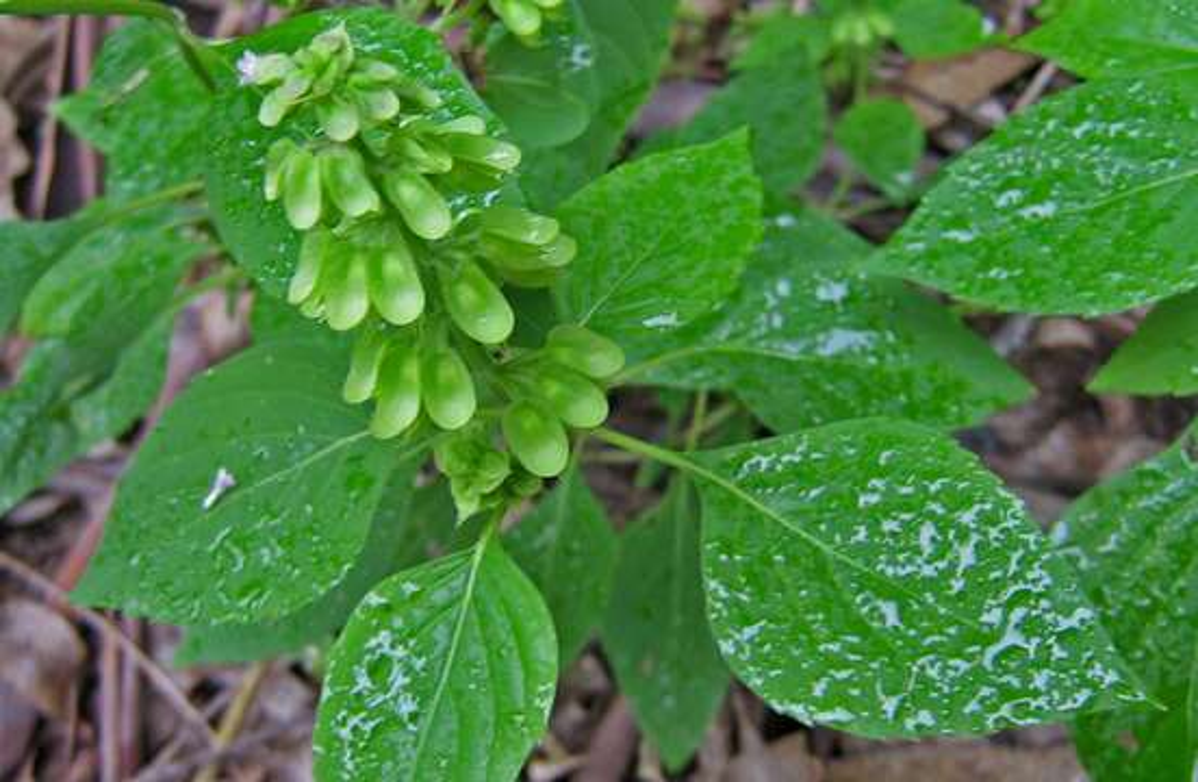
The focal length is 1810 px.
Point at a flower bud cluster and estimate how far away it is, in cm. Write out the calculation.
Location: (428, 266)
Edges: (302, 48), (545, 474)
Size in the image = √((545 - 302)² + (474 - 48)²) = 490 px
Physical size ≈ 5.7 cm
Distance = focal length · physical size / size in the image = 1810 · 5.7 / 490 = 21.1 cm
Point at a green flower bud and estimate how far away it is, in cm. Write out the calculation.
Location: (398, 392)
Edges: (389, 437), (406, 346)
Size in the image = √((406 - 389)² + (437 - 346)²) = 93 px
Physical size ≈ 1.1 cm
Distance = focal length · physical size / size in the image = 1810 · 1.1 / 93 = 21.4 cm
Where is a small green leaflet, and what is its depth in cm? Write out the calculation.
Location: (895, 589)
Edges: (699, 489), (1138, 698)
Size in the image = √((1138 - 699)² + (698 - 489)²) = 486 px
Physical size ≈ 6.1 cm
Distance = focal length · physical size / size in the image = 1810 · 6.1 / 486 = 22.7 cm
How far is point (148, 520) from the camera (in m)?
0.25
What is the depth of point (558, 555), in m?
0.31
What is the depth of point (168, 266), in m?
0.32
